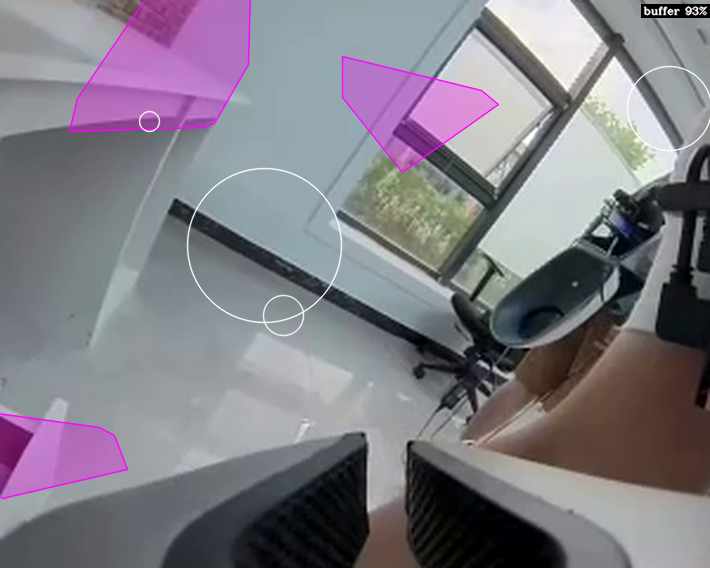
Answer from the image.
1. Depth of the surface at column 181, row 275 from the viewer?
approx. 1.46 metres
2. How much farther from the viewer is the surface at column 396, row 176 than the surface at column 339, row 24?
approx. 0.70 metres
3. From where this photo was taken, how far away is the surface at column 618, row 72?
approx. 2.06 metres
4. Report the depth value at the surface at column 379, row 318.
approx. 2.28 metres
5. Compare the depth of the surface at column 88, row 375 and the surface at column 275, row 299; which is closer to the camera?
the surface at column 88, row 375
